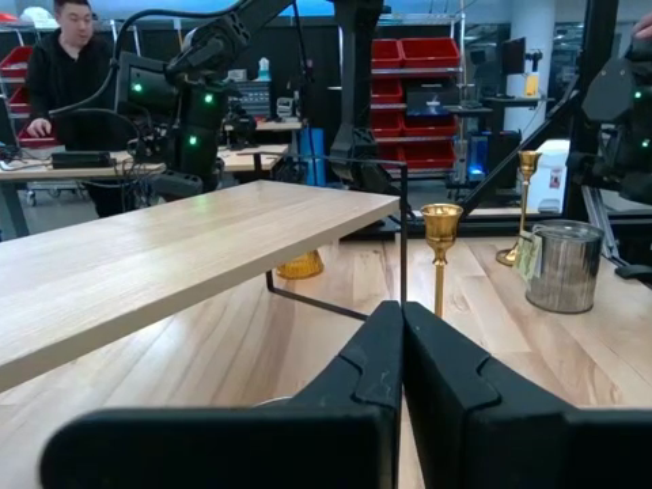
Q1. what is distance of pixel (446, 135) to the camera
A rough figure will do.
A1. 3.2 meters

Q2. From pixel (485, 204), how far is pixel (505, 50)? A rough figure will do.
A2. 3.1 meters

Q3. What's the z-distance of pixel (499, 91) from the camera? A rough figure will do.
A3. 3.5 meters

